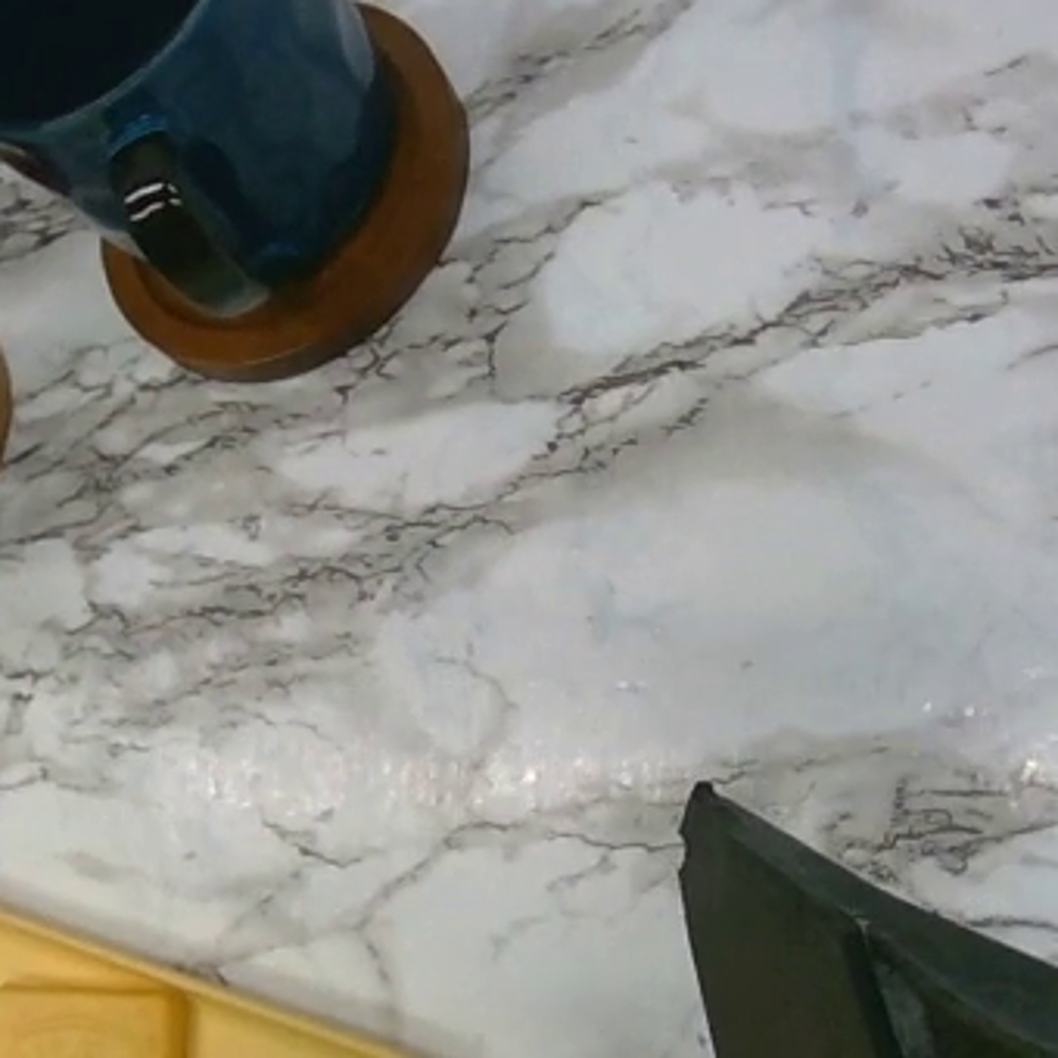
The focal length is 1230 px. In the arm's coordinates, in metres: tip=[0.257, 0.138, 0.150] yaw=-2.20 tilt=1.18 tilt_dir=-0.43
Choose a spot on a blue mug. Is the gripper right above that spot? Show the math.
Blue mug: pixel (172, 60)
Going straight down, the gripper lands at: (615, 907)
Error right in the image ≈ -0.054 m
Error up in the image ≈ 0.162 m
Image right, in the arm's axes = (cos(yaw), sin(yaw)) = (cos(-2.20), sin(-2.20)) = (-0.589, -0.808)
Image up, in the arm's axes = (-sin(yaw), cos(yaw)) = (0.808, -0.589)
Move = error right · image right + error up · image up = -0.054 · (-0.589, -0.808) + 0.162 · (0.808, -0.589) = (0.163, -0.052) m
New position = tip + move = (0.257, 0.138) + (0.163, -0.052) = (0.420, 0.086) m
Length of the move = √(0.163² + (-0.052)²) = 0.171 m
Lined up (within 0.02 m)? 0.171 ≥ 0.02, so no
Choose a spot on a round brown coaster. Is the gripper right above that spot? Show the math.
Round brown coaster: pixel (374, 216)
Going straight down, the gripper lands at: (615, 907)
Error right in the image ≈ -0.047 m
Error up in the image ≈ 0.175 m
Image right, in the arm's axes = (cos(yaw), sin(yaw)) = (cos(-2.20), sin(-2.20)) = (-0.589, -0.808)
Image up, in the arm's axes = (-sin(yaw), cos(yaw)) = (0.808, -0.589)
Move = error right · image right + error up · image up = -0.047 · (-0.589, -0.808) + 0.175 · (0.808, -0.589) = (0.169, -0.065) m
New position = tip + move = (0.257, 0.138) + (0.169, -0.065) = (0.426, 0.073) m
Length of the move = √(0.169² + (-0.065)²) = 0.181 m
Lined up (within 0.02 m)? 0.181 ≥ 0.02, so no
